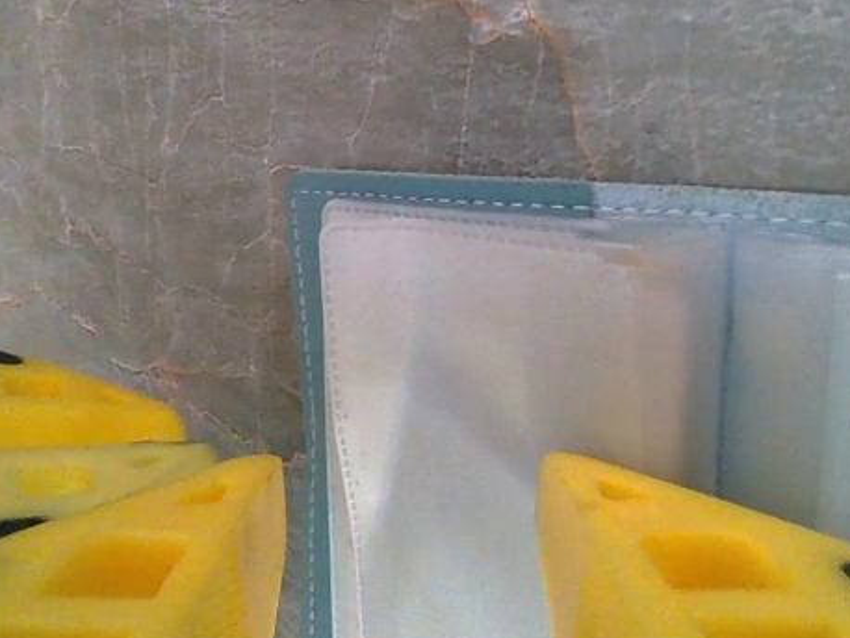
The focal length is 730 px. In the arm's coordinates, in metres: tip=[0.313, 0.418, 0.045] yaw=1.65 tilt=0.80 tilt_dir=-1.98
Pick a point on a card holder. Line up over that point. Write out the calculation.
Card holder: at (513, 332)
Going straight down, the gripper lands at: (491, 444)
Error right in the image ≈ 0.003 m
Error up in the image ≈ 0.018 m
Image right, in the arm's axes = (cos(yaw), sin(yaw)) = (cos(1.65), sin(1.65)) = (-0.079, 0.997)
Image up, in the arm's axes = (-sin(yaw), cos(yaw)) = (-0.997, -0.079)
Move = error right × image right + error up × image up = 0.003 × (-0.079, 0.997) + 0.018 × (-0.997, -0.079) = (-0.018, 0.002) m
Goal = tip + move = (0.313, 0.418) + (-0.018, 0.002) = (0.295, 0.420) m
Distance to move = √((-0.018)² + 0.002²) = 0.018 m
Lined up already (within 0.02 m)? 0.018 < 0.02, so yes
